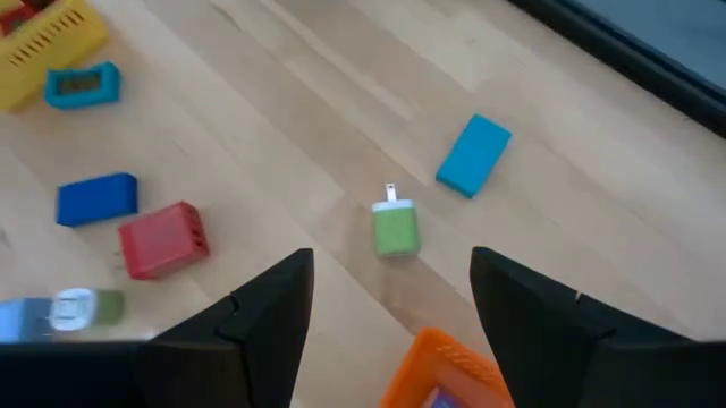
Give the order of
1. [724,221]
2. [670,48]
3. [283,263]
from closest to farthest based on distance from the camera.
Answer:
[283,263] → [724,221] → [670,48]

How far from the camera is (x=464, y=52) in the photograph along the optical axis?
0.337 m

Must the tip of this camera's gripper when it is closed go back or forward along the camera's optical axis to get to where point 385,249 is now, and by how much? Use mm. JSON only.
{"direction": "forward", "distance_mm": 156}

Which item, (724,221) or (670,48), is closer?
(724,221)

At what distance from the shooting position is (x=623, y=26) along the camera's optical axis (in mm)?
315

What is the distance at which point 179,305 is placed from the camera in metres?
0.296

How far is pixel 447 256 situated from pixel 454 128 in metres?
0.111

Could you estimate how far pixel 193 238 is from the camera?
288mm

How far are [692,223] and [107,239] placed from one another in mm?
477

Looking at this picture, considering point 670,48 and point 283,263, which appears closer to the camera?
point 283,263

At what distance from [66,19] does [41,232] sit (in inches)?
7.60

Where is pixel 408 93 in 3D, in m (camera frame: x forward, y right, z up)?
(0.330, 0.042, 0.098)

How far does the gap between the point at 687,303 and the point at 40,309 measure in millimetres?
495

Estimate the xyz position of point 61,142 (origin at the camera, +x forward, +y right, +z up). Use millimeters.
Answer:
(346, -285, 58)

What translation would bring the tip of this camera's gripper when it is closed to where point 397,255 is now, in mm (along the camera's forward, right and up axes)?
(184, 18, -23)

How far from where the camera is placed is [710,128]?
0.298 meters

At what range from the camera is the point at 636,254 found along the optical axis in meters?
0.279

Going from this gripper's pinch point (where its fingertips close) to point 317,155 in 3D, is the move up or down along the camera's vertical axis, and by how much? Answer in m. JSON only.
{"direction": "up", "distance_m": 0.060}

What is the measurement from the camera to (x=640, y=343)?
0.179 ft

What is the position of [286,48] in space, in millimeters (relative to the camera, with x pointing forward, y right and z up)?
(354, -73, 149)

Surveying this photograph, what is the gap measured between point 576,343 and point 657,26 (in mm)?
376

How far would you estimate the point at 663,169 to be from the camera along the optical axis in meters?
0.294

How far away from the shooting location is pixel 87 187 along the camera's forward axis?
12.34 inches

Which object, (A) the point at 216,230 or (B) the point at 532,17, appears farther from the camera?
(B) the point at 532,17

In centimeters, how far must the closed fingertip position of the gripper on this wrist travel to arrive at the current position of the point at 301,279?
3.2

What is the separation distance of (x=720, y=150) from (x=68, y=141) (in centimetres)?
57.0

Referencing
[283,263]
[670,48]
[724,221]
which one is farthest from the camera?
[670,48]
